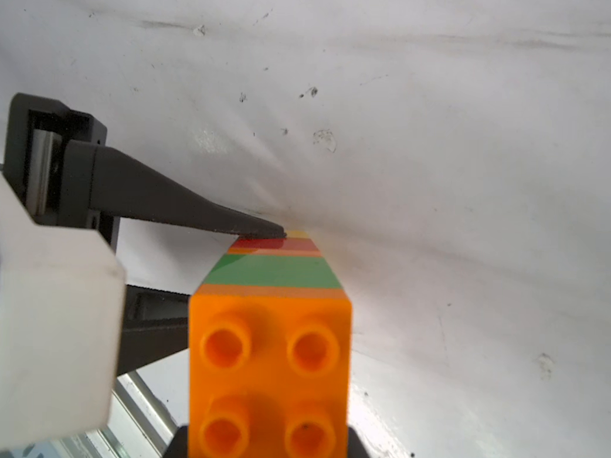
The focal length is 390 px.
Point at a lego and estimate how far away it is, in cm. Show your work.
Location: (271, 307)
Endpoints: (191, 416), (346, 418)
Size in the image = sqrt((346 - 191)^2 + (418 - 416)^2) = 155 px
Physical size ≈ 3.1 cm
Depth = focal length * physical size / size in the image = 390 * 3.1 / 155 = 7.8 cm
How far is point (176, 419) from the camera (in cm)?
24.3
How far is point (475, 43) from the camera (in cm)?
17.6
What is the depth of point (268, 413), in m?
0.08
